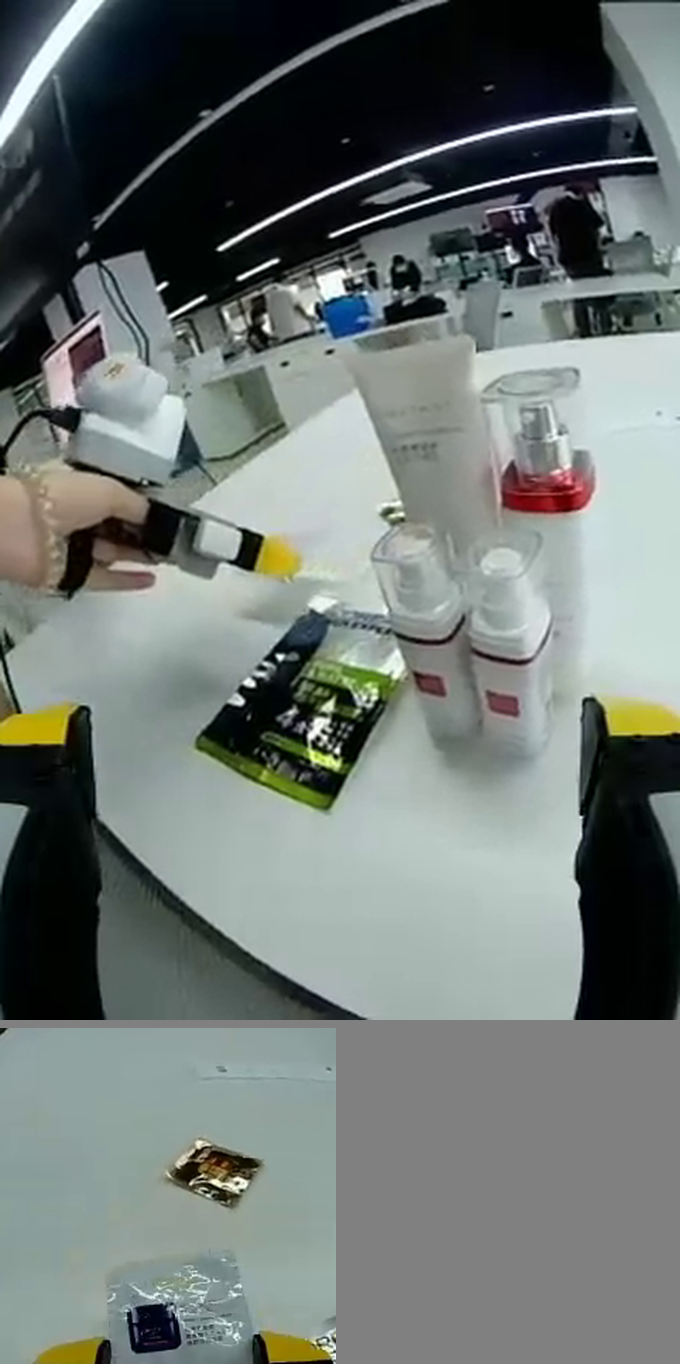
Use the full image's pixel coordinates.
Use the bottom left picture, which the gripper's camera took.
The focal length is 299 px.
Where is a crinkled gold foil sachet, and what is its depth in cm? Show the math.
Position in the image: (212, 1171)
Opposite edges: (180, 1156), (249, 1185)
Size in pixels = sqrt((249 - 180)^2 + (1185 - 1156)^2) = 75 px
Physical size: about 6.6 cm
Depth = focal length * physical size / size in pixels = 299 * 6.6 / 75 = 26.3 cm
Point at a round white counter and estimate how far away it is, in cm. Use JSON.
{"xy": [47, 1161], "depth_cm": 26.1}
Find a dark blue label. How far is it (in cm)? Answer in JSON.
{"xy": [154, 1329], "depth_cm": 11.6}
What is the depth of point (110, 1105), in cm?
32.6
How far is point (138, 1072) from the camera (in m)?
0.385
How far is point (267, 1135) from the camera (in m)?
0.289
